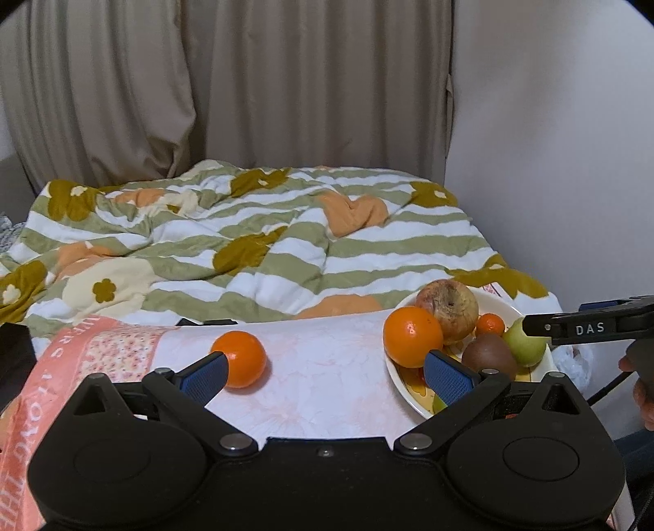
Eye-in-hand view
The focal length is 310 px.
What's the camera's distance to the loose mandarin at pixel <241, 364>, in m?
about 0.270 m
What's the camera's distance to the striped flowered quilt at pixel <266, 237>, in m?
about 0.781 m
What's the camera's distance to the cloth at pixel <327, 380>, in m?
about 0.297 m
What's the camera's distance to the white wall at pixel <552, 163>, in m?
about 0.645 m
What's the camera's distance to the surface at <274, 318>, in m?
about 0.586 m
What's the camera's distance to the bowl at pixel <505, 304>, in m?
about 0.334 m
